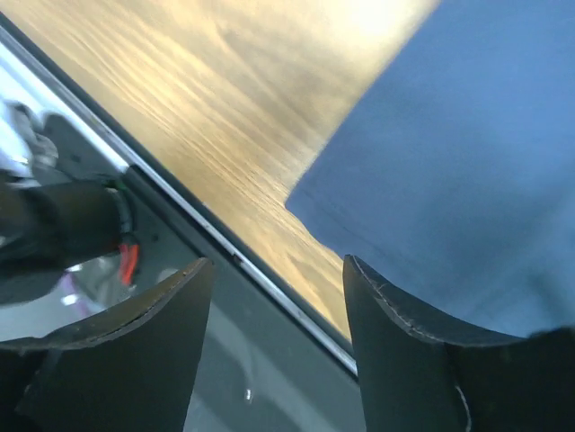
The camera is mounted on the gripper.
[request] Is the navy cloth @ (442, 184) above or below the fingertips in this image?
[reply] In the image, the navy cloth @ (442, 184) is above the fingertips.
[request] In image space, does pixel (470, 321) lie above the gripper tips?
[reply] No.
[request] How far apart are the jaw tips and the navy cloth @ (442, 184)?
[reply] It measures 11.1 centimetres.
